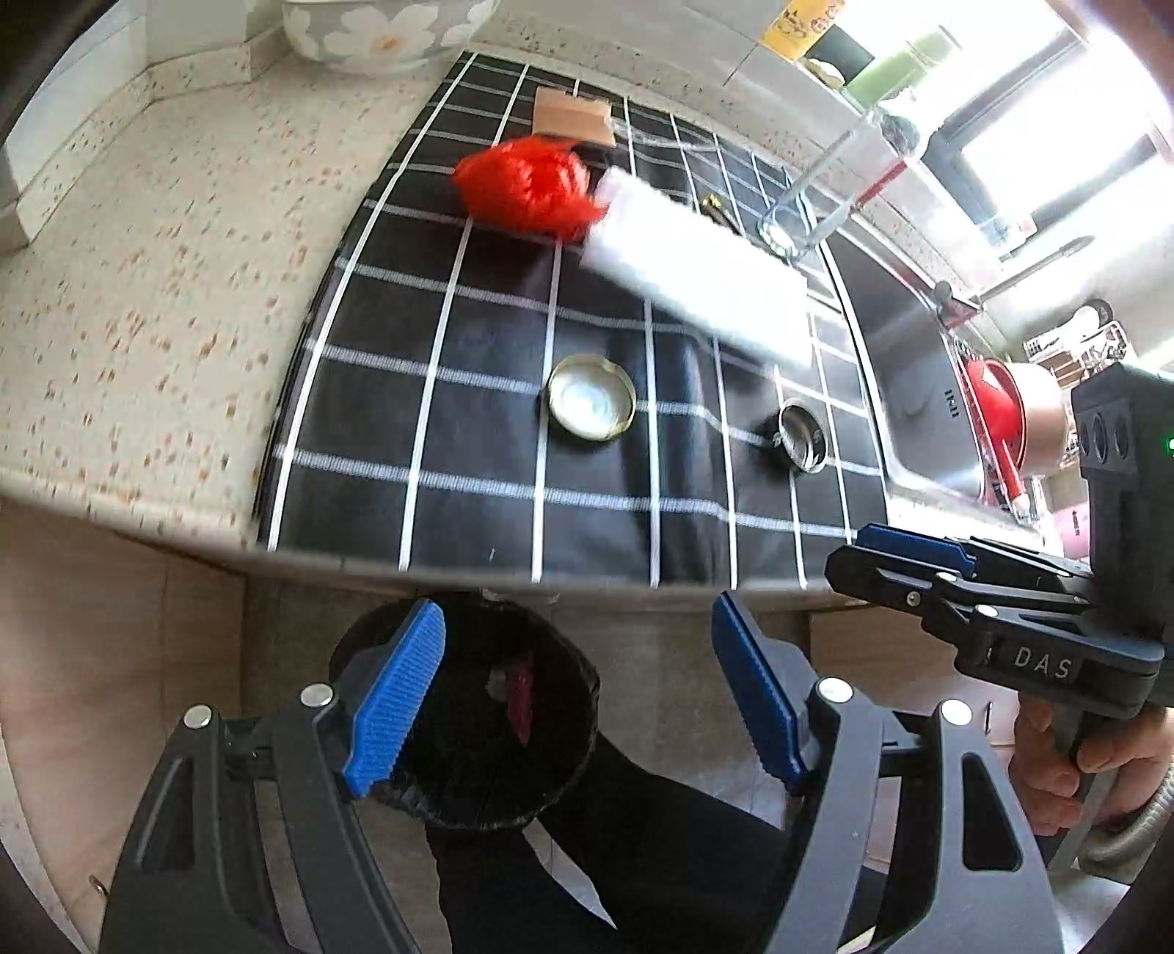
What's the spatial distance between the white cloth near x=698, y=271 and the metal sink strainer near x=801, y=434?
=> 11.4 cm
how far is the crumpled red plastic bag near x=525, y=187 from the black liner near x=478, y=764 in real life
=> 55.2 cm
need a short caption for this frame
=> Open grippers over a cluttered kitchen counter
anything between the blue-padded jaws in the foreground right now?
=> no, they're open and empty
Estimate the true distance between the gold jar lid near x=591, y=396 and the thing near x=523, y=696.
=> 41.0 cm
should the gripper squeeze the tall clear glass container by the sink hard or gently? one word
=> Gently
